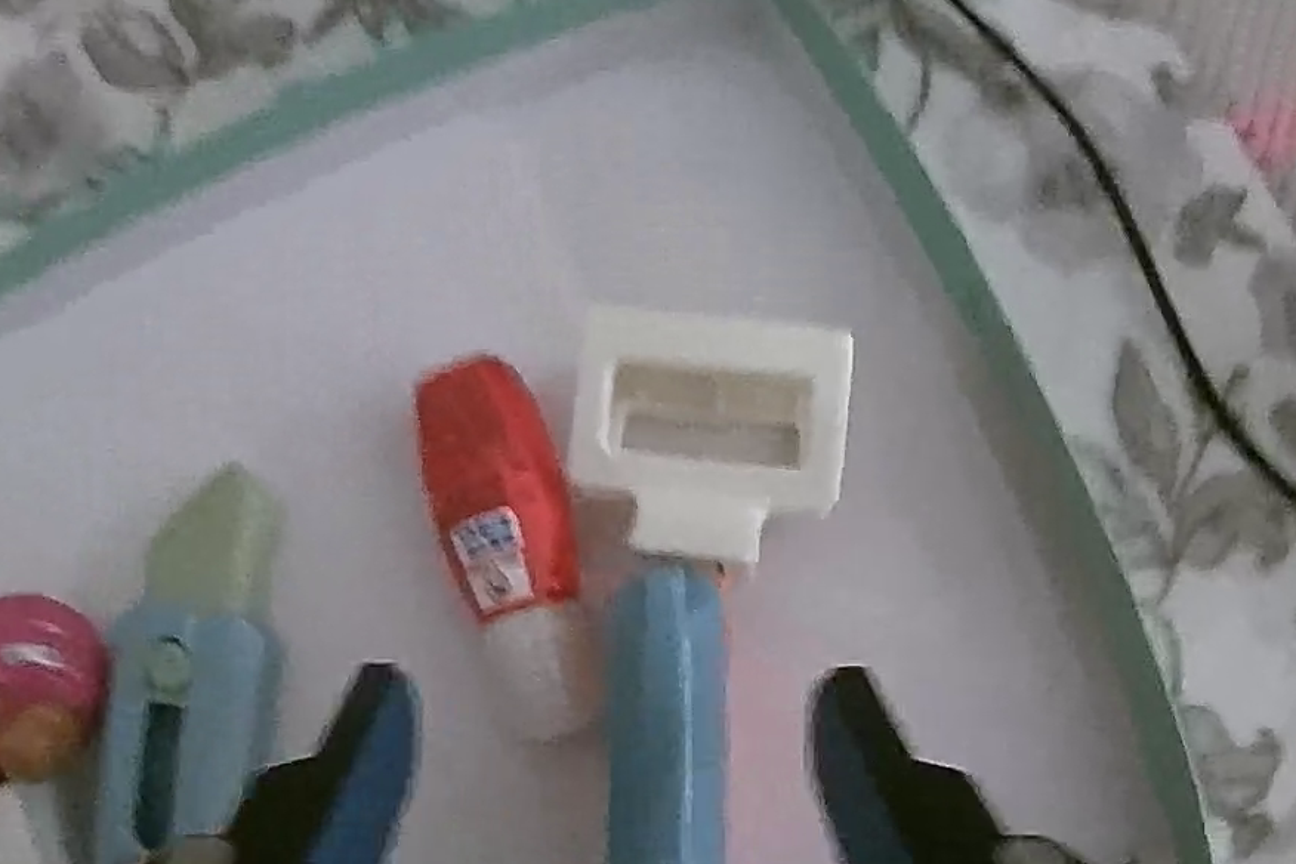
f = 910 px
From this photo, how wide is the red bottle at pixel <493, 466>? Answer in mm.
25 millimetres

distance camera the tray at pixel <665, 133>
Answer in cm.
21 centimetres

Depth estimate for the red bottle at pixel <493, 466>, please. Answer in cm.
17 centimetres

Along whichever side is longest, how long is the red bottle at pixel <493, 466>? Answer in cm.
8 centimetres

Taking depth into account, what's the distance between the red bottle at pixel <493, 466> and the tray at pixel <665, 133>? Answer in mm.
96 millimetres

